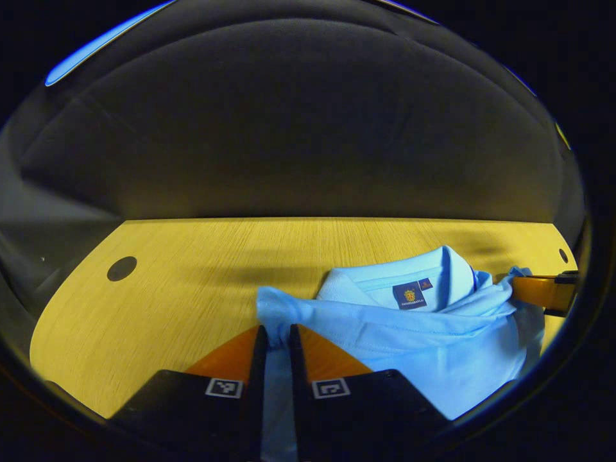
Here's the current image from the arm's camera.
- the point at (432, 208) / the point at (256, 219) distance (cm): 24.5
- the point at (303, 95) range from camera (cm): 13.2
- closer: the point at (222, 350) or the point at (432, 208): point at (222, 350)
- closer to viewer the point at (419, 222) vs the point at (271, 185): point at (271, 185)
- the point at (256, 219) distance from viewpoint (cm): 26.9
